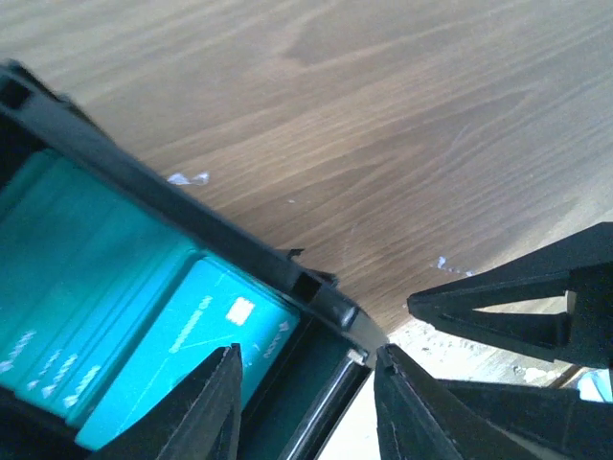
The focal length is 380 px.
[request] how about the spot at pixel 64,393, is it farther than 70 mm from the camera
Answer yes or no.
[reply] Yes
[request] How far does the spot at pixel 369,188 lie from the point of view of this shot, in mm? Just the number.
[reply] 194
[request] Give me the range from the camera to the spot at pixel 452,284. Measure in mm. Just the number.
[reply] 149
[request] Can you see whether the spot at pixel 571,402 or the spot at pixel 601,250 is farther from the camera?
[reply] spot at pixel 601,250
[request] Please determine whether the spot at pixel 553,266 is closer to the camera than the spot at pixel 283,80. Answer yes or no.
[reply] Yes
